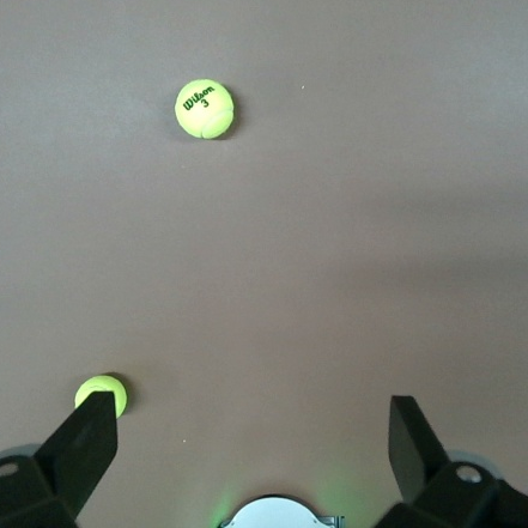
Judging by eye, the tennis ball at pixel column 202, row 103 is 52.9 centimeters from the camera.
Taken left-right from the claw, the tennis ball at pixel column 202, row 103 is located 8.1 centimeters left.
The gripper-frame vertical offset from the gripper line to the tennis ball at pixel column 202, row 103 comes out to 19.2 centimeters up.
